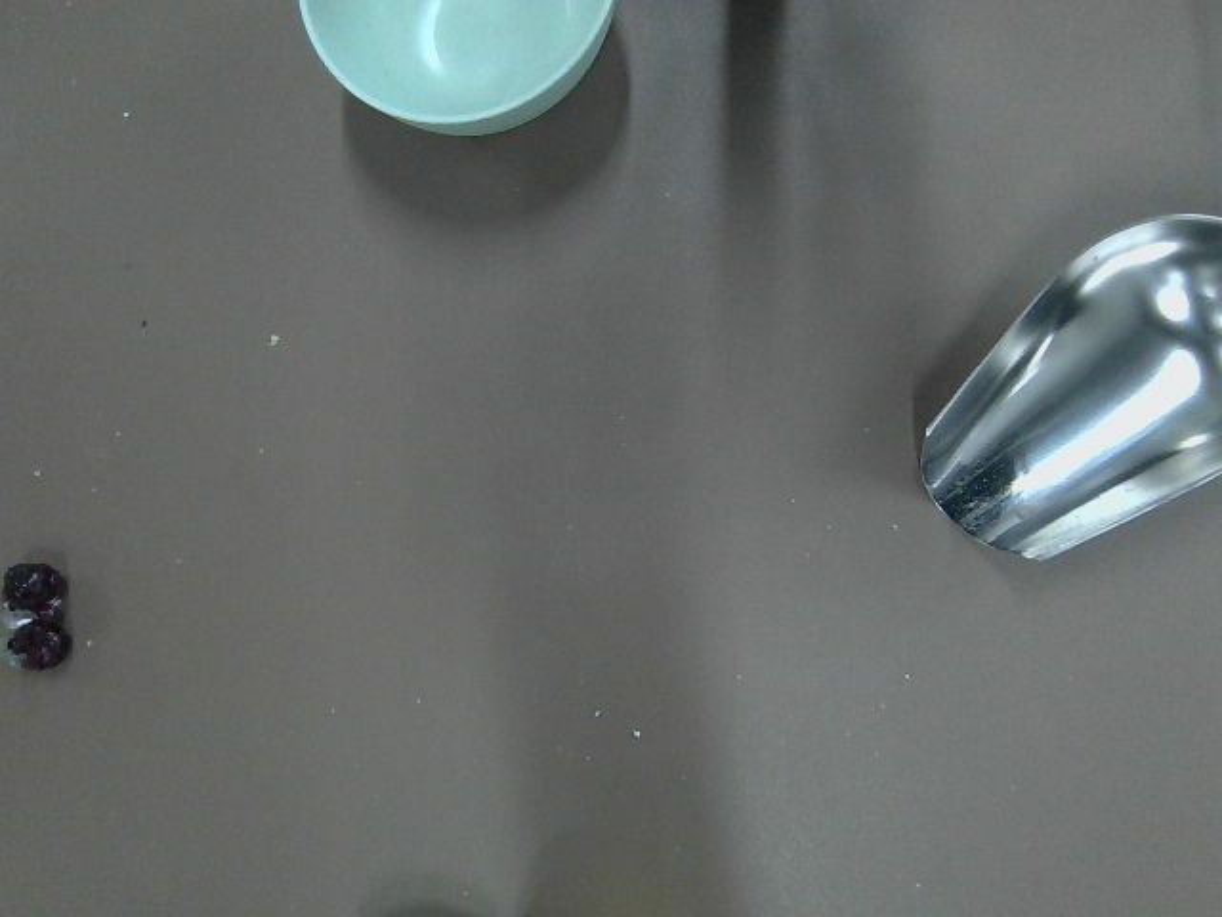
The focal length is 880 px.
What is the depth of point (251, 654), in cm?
41.2
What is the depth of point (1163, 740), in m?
0.357
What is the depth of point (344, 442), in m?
0.409
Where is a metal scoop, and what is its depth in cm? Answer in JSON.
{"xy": [1083, 425], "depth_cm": 34.2}
